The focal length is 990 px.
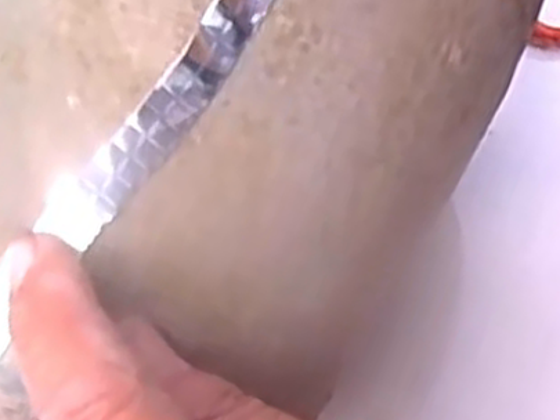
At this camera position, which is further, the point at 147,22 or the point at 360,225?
the point at 360,225

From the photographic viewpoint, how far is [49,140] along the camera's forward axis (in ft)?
0.660

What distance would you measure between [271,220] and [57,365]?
6.4cm

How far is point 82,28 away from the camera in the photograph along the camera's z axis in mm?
201

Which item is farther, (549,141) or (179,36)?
(549,141)

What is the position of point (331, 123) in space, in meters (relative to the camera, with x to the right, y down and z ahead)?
(0.011, -0.019, 0.224)

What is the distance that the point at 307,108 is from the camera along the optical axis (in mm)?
219

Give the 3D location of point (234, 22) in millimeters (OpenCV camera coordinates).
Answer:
(-10, -39, 209)

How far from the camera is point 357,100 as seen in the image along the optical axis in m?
0.228

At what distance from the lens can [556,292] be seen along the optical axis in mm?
391

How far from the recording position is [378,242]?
0.808 feet

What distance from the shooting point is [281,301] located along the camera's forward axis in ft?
0.745

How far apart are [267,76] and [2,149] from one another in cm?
5.8

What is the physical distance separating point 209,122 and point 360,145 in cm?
4.0

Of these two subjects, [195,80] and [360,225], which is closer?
[195,80]

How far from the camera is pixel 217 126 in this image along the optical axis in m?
0.211

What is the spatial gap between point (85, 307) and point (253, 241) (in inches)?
1.92

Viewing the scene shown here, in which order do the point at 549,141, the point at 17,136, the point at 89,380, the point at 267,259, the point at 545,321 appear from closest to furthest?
the point at 89,380 → the point at 17,136 → the point at 267,259 → the point at 545,321 → the point at 549,141

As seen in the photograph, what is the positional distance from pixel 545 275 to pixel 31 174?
25.2cm

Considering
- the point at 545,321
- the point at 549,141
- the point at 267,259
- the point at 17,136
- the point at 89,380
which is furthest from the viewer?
the point at 549,141

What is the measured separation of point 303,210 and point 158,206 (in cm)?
3.5

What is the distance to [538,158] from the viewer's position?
42.6 centimetres

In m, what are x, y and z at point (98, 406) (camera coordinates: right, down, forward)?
(-0.031, 0.033, 0.165)
